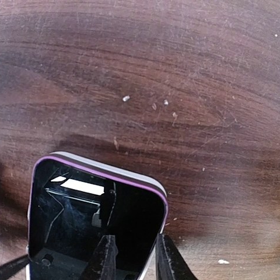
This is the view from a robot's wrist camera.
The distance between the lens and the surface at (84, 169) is 3.5 inches.
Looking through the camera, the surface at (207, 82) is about 4.0 inches away.
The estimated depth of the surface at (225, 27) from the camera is 3.9 inches.
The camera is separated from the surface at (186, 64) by 4.0 inches.
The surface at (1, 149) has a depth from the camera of 4.3 inches.
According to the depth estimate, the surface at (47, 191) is 3.6 inches from the camera.
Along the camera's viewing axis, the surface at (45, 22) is 4.0 inches out.
